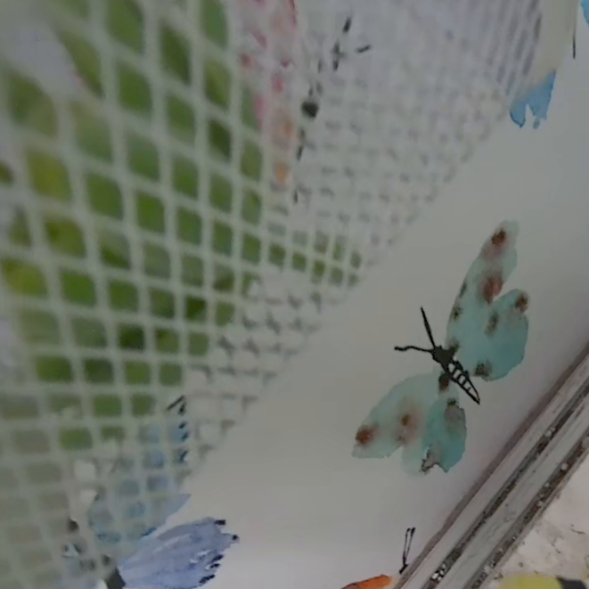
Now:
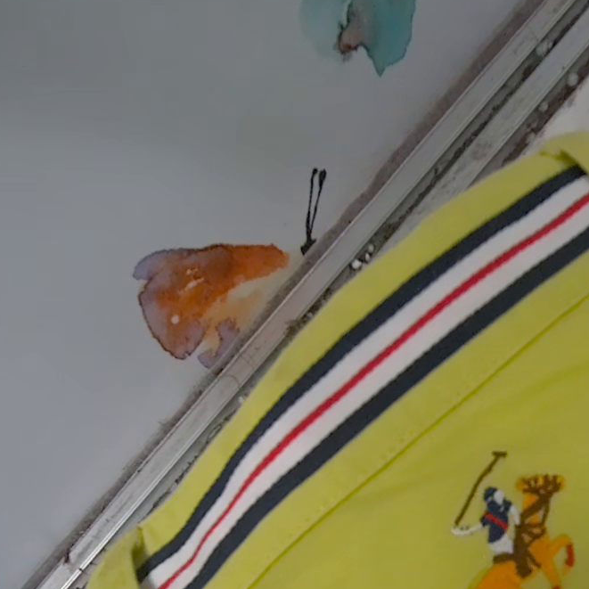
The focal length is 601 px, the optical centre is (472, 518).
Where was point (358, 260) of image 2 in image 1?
[436, 574]
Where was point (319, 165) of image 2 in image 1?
[410, 525]
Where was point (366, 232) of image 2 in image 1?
[441, 556]
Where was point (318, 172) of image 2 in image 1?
[410, 529]
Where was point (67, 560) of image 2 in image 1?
out of view
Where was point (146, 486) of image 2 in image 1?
out of view
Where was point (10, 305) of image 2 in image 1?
out of view
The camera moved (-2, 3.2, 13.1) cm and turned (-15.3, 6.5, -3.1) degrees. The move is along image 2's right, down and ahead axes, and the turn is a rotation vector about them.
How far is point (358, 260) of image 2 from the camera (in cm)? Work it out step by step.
Same point in image 1: (436, 574)
Lens distortion: small, but non-square pixels can throw off triangulation
Depth ~ 25.1 cm
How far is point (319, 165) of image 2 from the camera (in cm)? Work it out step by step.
Same point in image 1: (410, 525)
Lens distortion: small, but non-square pixels can throw off triangulation
Depth ~ 24.3 cm
